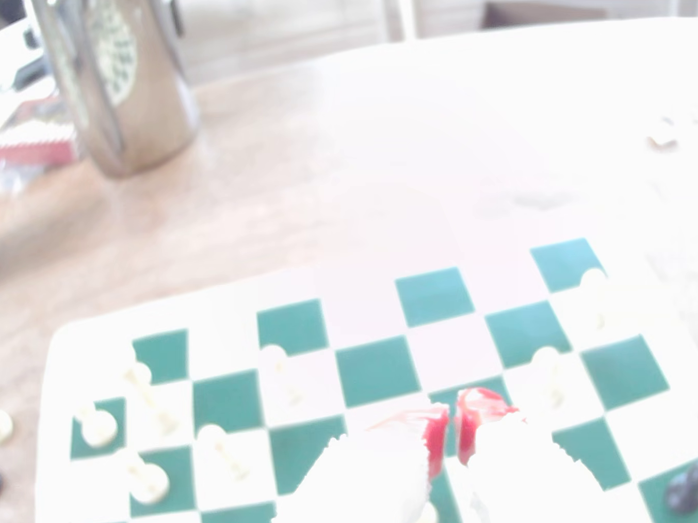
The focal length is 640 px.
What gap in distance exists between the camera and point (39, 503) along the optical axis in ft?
0.88

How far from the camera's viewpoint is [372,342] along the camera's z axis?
0.31 metres

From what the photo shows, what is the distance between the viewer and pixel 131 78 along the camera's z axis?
15.48 inches

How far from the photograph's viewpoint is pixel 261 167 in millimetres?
433

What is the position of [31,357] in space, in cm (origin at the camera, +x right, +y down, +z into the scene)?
(-20.0, 5.8, 34.2)

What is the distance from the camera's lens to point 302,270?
1.168 ft

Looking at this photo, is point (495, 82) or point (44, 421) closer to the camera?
point (44, 421)

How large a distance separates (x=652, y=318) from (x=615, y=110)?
0.20 meters

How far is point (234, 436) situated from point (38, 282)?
0.21 meters

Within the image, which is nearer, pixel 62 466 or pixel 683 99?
pixel 62 466

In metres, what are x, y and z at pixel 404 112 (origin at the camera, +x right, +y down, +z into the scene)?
(0.040, -0.110, 0.456)

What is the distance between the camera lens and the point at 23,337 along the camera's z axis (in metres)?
0.36

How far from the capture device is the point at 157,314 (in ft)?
1.15

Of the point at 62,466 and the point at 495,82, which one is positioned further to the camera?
the point at 495,82

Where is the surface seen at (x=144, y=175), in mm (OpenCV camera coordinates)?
(-155, -66, 454)

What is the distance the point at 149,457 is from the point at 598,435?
0.687 ft

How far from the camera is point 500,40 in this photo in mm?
526

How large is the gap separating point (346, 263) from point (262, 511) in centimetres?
15.0

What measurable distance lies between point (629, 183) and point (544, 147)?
0.07 meters

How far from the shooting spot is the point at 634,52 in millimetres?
491

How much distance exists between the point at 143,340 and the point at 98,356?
0.101 ft
